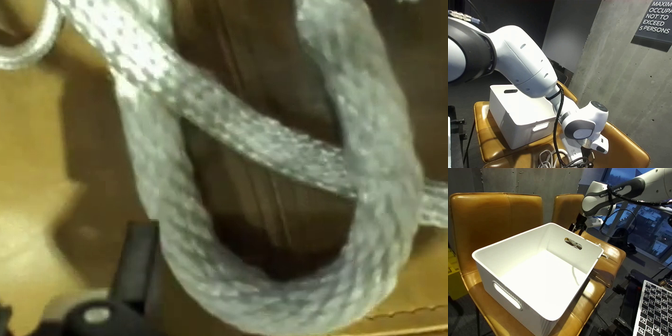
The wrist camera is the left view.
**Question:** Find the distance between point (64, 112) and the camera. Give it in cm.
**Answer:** About 20 centimetres.

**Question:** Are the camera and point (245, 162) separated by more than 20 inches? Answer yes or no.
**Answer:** No.

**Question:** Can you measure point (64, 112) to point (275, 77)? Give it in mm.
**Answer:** About 61 millimetres.

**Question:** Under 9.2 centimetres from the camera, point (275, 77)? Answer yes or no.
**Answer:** No.

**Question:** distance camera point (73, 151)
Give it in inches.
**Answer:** About 8 inches.

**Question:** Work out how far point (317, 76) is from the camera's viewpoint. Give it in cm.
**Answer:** About 19 centimetres.

